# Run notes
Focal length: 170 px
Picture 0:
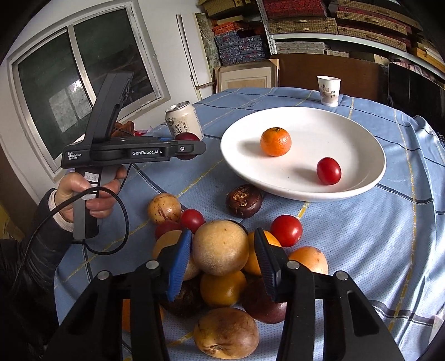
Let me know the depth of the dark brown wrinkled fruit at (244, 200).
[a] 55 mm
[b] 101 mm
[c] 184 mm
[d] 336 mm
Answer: c
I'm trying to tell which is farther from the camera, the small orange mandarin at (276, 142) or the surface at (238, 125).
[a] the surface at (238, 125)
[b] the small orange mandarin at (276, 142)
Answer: a
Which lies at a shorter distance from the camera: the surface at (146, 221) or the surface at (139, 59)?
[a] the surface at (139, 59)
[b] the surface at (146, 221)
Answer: b
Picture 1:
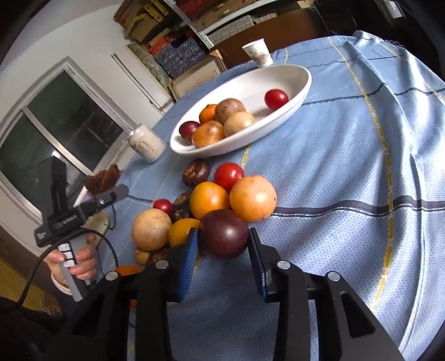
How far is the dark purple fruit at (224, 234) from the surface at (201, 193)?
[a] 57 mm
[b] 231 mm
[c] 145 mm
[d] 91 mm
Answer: a
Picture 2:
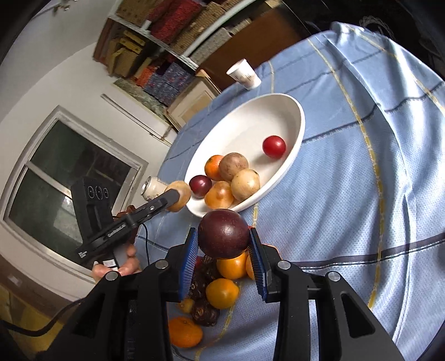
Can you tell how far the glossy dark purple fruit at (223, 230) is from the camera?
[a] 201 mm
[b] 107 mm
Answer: b
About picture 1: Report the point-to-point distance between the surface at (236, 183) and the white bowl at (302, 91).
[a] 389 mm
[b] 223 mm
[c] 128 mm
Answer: c
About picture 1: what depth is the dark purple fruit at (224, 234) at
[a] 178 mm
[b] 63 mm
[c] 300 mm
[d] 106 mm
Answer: d
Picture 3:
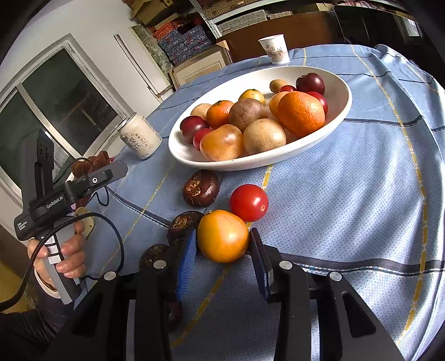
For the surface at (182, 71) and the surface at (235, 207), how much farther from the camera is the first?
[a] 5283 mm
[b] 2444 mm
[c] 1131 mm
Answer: c
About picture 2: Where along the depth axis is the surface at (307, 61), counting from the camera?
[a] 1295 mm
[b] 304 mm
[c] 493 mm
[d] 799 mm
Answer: b
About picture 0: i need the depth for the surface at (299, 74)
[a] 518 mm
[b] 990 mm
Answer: b
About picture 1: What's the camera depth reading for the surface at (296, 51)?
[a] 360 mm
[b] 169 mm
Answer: a
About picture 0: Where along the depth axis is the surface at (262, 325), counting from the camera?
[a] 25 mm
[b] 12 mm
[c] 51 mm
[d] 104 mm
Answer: d
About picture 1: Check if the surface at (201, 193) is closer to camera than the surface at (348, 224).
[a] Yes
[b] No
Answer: b
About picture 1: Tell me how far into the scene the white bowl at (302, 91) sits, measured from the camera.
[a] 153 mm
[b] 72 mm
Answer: a
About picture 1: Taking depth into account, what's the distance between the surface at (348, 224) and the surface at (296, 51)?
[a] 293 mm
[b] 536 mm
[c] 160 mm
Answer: b
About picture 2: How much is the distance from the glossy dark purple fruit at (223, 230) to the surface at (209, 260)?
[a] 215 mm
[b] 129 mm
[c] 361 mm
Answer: b
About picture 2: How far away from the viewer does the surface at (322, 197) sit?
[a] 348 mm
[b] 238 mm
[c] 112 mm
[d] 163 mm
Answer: d
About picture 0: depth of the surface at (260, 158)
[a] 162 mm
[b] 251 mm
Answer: b
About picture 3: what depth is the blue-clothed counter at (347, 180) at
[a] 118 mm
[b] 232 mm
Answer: a
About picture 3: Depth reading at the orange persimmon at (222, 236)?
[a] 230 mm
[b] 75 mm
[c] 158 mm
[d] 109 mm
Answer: d
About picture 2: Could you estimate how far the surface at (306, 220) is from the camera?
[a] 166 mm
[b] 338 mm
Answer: a
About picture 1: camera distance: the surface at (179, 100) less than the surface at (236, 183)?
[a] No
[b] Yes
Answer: a
